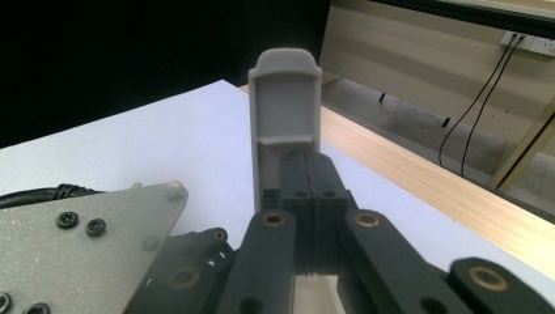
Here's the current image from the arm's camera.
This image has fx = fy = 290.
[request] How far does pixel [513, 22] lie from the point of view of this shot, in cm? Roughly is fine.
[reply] 71 cm
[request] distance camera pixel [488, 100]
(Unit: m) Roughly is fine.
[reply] 1.14 m
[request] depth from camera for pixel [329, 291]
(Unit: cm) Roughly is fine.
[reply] 22 cm
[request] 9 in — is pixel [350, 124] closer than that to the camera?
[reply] no
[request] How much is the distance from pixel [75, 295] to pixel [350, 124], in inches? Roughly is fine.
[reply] 16 in
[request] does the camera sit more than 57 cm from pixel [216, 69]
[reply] yes
